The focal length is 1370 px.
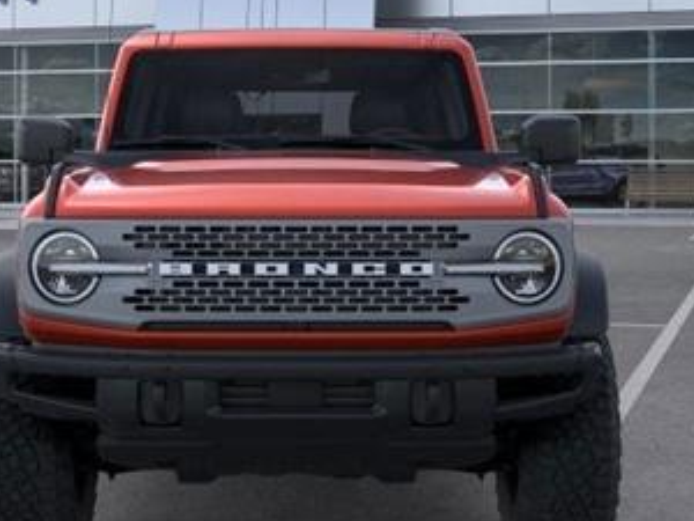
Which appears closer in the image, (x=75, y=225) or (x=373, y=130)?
(x=75, y=225)

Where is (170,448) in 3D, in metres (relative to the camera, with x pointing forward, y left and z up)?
(4.21, 0.54, -0.57)

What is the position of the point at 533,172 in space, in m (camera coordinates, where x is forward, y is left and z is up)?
(4.86, -0.66, 0.31)

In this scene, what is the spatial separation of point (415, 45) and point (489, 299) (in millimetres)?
1869

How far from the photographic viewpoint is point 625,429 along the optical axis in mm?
7394

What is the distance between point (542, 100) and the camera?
31.5m

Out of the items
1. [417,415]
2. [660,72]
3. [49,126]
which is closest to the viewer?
[417,415]

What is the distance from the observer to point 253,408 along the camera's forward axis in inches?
164

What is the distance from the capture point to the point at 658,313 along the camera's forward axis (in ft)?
41.6

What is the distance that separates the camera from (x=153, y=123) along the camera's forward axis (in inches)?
228

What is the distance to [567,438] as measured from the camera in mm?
4616

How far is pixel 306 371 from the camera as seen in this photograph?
13.6 feet

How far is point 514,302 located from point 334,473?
774mm

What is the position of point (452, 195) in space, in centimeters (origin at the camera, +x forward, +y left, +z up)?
(442, -34, 21)

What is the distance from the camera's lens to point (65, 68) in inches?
1323

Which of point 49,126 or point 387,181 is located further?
point 49,126

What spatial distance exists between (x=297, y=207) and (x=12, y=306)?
3.39 feet

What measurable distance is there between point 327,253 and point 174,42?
189cm

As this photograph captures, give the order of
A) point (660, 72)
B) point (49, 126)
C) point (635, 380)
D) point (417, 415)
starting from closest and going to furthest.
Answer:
1. point (417, 415)
2. point (49, 126)
3. point (635, 380)
4. point (660, 72)

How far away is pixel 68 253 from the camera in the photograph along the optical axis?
4.34 meters

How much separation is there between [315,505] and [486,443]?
1695mm

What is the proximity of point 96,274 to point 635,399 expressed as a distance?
15.7ft
